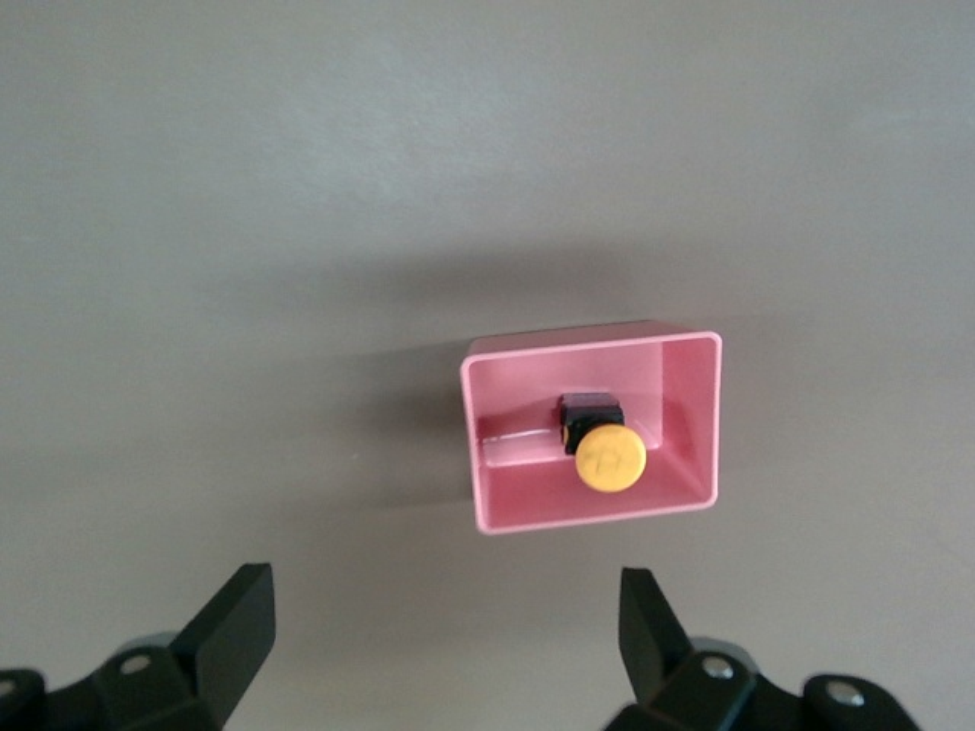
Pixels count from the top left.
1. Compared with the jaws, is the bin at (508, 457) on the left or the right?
Right
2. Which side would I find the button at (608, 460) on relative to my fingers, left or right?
Right
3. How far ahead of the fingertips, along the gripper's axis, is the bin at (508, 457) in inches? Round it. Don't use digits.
Ten inches
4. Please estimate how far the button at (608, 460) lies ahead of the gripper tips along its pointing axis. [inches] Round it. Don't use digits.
Six inches
